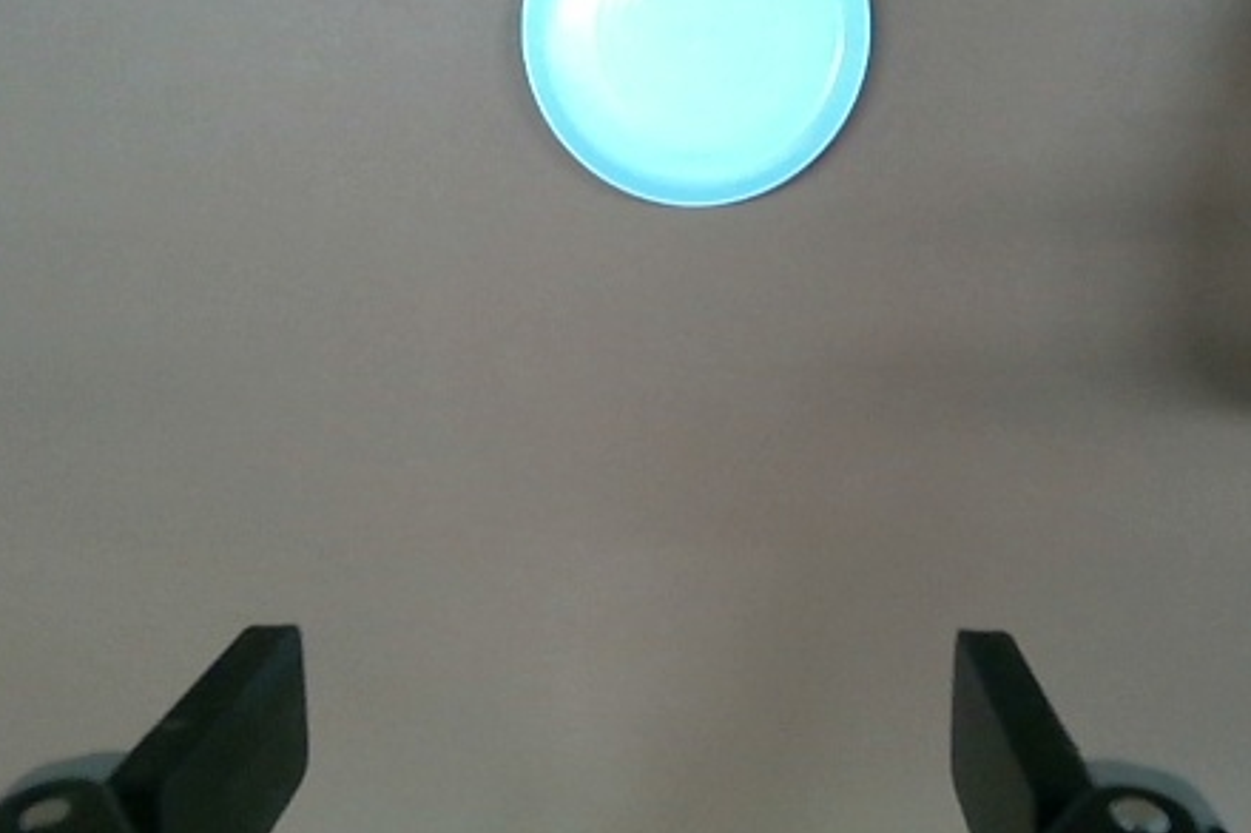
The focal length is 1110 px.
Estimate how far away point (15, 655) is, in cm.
69.7
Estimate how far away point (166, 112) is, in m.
0.627
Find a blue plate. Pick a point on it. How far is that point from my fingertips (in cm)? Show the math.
Where the fingertips would meet: at (627, 693), depth ≈ 16.4 cm
Blue plate: at (698, 9), depth ≈ 59.4 cm
Ahead = object depth − fingertip depth = 59.4 − 16.4 = 43.0 cm
Right of the fingertips ≈ 1.1 cm
Down from the fingertips ≈ -20.6 cm
Distance = √(ahead² + right² + down²) = √(43.0² + 1.1² + (-20.6)²) = 47.7 cm
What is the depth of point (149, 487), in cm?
67.1
